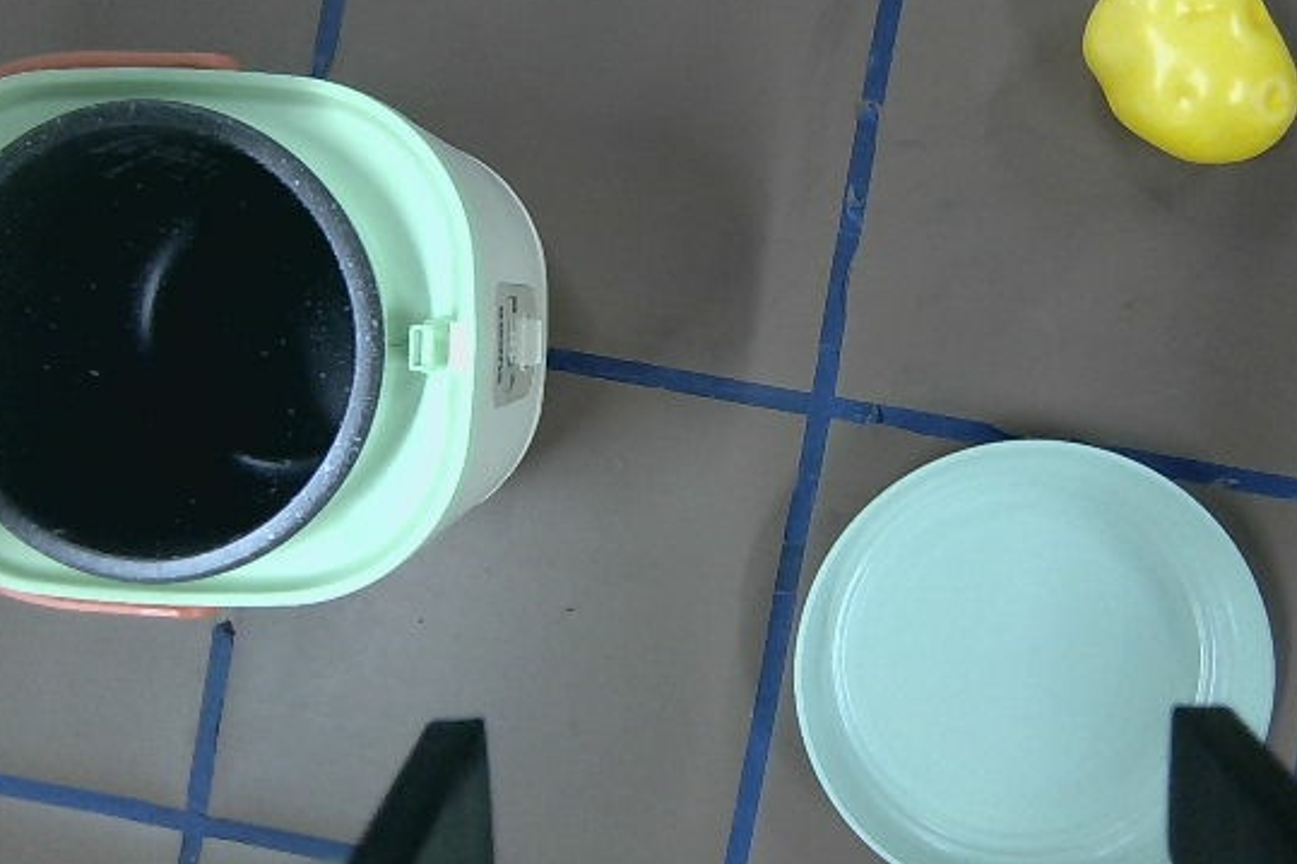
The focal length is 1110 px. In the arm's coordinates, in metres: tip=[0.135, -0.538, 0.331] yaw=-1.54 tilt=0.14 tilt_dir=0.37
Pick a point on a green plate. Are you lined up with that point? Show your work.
Green plate: at (1014, 614)
Where the gripper would land: (804, 488)
Gap right in the picture ≈ 0.091 m
Gap up in the picture ≈ -0.056 m
Picture right, in the arm's axes = (cos(yaw), sin(yaw)) = (cos(-1.54), sin(-1.54)) = (0.031, -1.000)
Picture up, in the arm's axes = (-sin(yaw), cos(yaw)) = (1.000, 0.031)
Move = gap right × picture right + gap up × picture up = 0.091 × (0.031, -1.000) + (-0.056) × (1.000, 0.031) = (-0.053, -0.093) m
New position = tip + move = (0.135, -0.538) + (-0.053, -0.093) = (0.082, -0.631) m
Distance to move = √((-0.053)² + (-0.093)²) = 0.107 m
Lined up (within 0.02 m)? 0.107 ≥ 0.02, so no
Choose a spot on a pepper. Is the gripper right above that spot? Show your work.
Pepper: at (1185, 54)
Where the gripper would land: (804, 488)
Gap right in the picture ≈ 0.152 m
Gap up in the picture ≈ 0.175 m
Picture right, in the arm's axes = (cos(yaw), sin(yaw)) = (cos(-1.54), sin(-1.54)) = (0.031, -1.000)
Picture up, in the arm's axes = (-sin(yaw), cos(yaw)) = (1.000, 0.031)
Move = gap right × picture right + gap up × picture up = 0.152 × (0.031, -1.000) + 0.175 × (1.000, 0.031) = (0.180, -0.147) m
New position = tip + move = (0.135, -0.538) + (0.180, -0.147) = (0.315, -0.685) m
Distance to move = √(0.180² + (-0.147)²) = 0.232 m
Lined up (within 0.02 m)? 0.232 ≥ 0.02, so no
